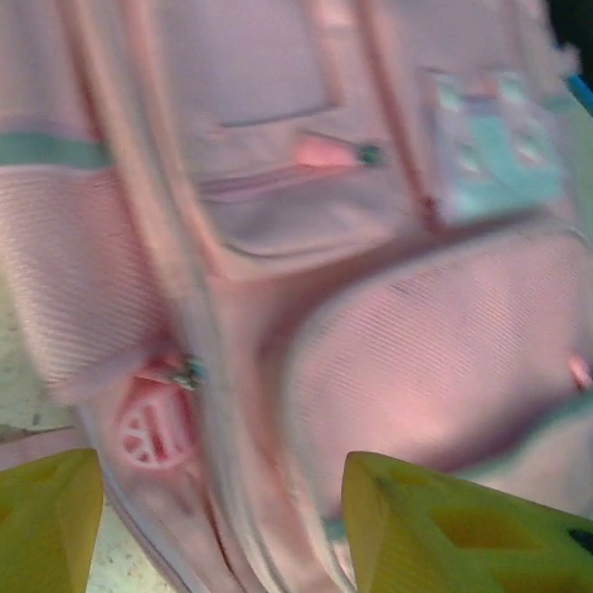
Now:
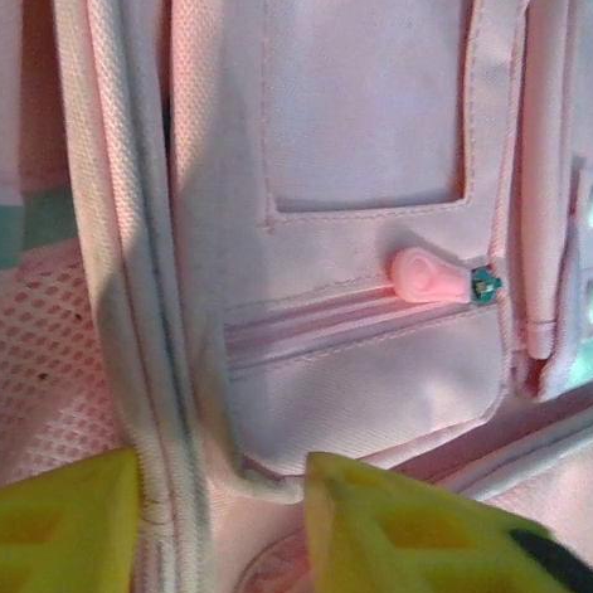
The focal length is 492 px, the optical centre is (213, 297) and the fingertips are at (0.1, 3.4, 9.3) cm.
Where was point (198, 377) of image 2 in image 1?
[187, 207]
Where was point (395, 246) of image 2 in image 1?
[300, 138]
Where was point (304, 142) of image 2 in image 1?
[227, 90]
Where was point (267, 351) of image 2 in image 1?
[229, 198]
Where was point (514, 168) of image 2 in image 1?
[377, 84]
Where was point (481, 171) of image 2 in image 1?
[350, 89]
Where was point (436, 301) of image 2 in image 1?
[335, 165]
